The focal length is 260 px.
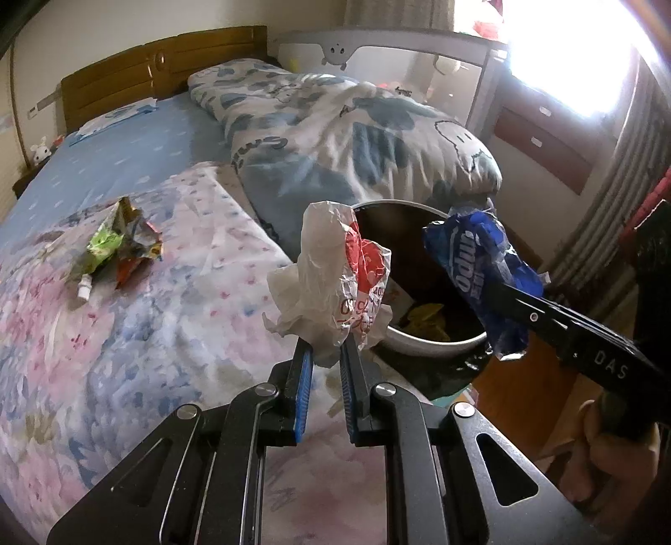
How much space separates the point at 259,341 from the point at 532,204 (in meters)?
1.62

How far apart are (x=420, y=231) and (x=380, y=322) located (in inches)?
9.22

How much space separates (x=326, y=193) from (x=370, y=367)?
0.29 metres

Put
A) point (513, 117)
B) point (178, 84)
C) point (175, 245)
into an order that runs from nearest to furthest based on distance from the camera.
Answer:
point (175, 245)
point (513, 117)
point (178, 84)

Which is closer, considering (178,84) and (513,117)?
(513,117)

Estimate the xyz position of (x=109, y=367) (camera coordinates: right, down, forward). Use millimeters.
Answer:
(-181, 79, 153)

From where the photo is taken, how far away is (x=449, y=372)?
0.582 feet

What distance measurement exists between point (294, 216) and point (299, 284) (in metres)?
0.24

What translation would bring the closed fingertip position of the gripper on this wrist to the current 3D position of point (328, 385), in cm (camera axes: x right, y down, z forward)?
(0.4, 4.1, 3.8)

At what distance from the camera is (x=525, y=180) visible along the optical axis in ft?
3.53

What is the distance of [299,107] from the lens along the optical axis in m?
0.57

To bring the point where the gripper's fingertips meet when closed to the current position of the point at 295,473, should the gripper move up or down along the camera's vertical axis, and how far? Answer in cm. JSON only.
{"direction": "down", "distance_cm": 8.9}

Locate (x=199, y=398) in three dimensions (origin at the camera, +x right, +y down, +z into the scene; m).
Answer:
(-0.087, 0.087, 0.153)

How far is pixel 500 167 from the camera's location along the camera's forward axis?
1196 mm

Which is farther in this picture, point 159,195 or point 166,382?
point 159,195

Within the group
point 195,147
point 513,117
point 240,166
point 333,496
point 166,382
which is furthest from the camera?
point 513,117

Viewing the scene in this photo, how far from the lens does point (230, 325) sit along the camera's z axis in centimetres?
19.5

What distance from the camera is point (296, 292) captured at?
0.11m

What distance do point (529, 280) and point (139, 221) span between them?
0.34 metres

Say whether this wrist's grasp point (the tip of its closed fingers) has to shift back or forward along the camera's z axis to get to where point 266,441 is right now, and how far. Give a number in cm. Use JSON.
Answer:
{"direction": "back", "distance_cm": 6.6}

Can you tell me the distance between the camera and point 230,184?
1.219 ft

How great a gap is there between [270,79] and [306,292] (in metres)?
1.42

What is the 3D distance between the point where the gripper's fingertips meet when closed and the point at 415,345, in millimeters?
85

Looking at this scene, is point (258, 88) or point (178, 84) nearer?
point (258, 88)

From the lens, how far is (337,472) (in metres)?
0.13

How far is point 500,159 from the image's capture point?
3.831 ft

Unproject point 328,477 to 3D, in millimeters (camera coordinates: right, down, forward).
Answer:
(3, 126, 126)
